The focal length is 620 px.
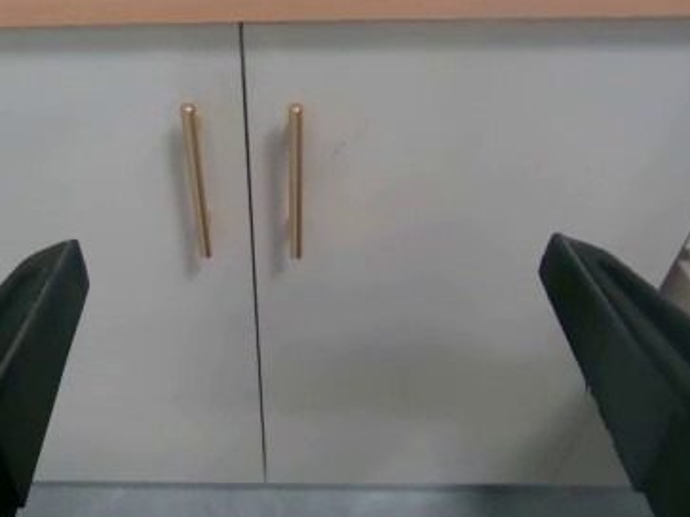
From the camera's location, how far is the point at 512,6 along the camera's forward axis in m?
0.41

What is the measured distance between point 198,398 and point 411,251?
0.29m

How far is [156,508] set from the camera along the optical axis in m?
0.89

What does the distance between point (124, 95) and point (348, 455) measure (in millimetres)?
521

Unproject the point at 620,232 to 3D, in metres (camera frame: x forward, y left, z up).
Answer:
(0.559, -0.232, 0.021)

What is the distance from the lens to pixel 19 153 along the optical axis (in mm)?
454

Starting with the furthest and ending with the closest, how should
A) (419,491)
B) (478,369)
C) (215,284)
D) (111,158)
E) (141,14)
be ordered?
(419,491) > (478,369) > (215,284) > (111,158) > (141,14)

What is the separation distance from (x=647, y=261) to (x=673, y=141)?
12.5cm

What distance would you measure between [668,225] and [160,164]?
16.71 inches

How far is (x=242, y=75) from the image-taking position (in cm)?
43.1

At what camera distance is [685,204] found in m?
0.55

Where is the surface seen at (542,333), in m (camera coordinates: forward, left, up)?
(0.638, -0.193, -0.075)

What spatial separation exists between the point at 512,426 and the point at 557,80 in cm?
43.1

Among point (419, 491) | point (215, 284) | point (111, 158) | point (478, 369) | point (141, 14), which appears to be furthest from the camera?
point (419, 491)

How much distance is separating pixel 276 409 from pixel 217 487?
312 mm

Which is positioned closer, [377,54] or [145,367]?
[377,54]

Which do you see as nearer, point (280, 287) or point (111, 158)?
point (111, 158)

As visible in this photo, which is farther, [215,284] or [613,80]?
[215,284]

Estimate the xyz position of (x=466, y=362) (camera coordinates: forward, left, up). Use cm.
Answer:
(65.5, -12.3, -10.7)

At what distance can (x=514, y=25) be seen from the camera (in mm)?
425

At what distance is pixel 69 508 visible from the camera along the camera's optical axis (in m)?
0.88

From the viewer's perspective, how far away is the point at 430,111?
0.46 metres

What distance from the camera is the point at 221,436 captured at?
729mm
